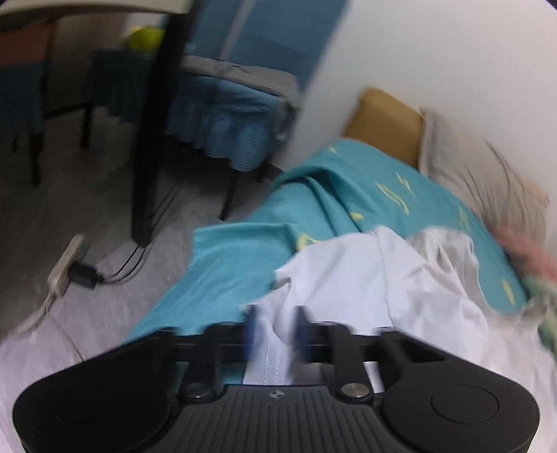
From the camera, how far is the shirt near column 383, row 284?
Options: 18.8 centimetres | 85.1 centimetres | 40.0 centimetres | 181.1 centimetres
18.8 centimetres
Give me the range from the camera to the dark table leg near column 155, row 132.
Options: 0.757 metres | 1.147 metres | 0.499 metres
0.499 metres
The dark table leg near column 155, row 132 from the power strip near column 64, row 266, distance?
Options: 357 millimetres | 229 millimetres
357 millimetres
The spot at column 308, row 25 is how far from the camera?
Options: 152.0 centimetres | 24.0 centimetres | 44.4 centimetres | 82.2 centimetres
82.2 centimetres
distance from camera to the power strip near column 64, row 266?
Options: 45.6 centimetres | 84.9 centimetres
45.6 centimetres
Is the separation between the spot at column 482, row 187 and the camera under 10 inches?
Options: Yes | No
No
